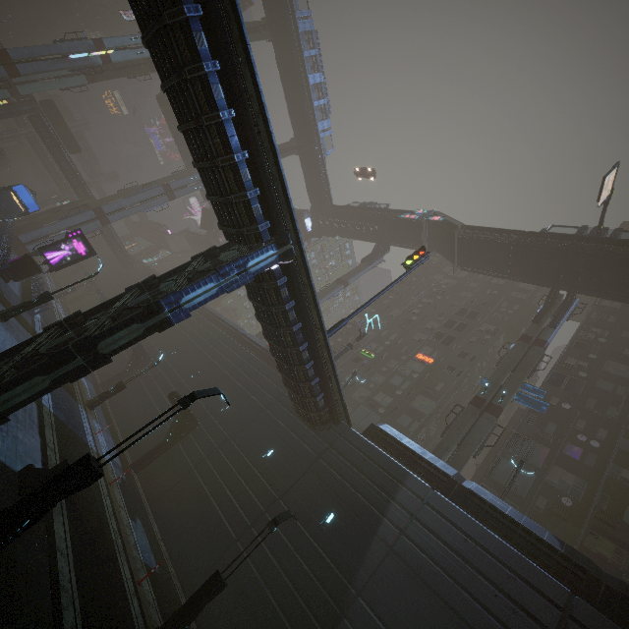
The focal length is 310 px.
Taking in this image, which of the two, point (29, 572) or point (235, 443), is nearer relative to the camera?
point (29, 572)

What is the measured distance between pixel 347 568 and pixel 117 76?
62.0 m

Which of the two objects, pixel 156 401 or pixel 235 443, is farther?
pixel 156 401

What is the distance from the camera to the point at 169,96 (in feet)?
38.0

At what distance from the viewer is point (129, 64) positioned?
45.1 metres

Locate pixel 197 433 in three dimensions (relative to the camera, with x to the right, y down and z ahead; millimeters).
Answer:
(-8595, 8739, 23016)

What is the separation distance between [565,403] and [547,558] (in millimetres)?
19797

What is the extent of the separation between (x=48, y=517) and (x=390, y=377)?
31.4 meters

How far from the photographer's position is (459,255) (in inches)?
1487

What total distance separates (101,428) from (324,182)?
4676 cm

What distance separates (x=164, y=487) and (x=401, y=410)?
23458 mm

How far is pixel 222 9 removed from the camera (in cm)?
973

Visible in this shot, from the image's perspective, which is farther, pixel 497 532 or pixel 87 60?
pixel 87 60

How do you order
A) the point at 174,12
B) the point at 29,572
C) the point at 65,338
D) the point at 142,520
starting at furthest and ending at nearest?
the point at 142,520, the point at 65,338, the point at 174,12, the point at 29,572

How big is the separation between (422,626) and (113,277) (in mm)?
64319

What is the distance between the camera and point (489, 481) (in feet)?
81.7

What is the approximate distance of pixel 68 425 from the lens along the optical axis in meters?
15.8

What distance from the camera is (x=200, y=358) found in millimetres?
30656

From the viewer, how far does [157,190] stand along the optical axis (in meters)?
42.5

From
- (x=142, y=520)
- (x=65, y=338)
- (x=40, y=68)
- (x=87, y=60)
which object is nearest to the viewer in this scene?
(x=65, y=338)

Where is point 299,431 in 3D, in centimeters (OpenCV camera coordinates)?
(-102, 789, 2112)

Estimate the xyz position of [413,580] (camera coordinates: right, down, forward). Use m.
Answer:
(4.33, 11.65, 13.78)

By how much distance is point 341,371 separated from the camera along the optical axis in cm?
3875
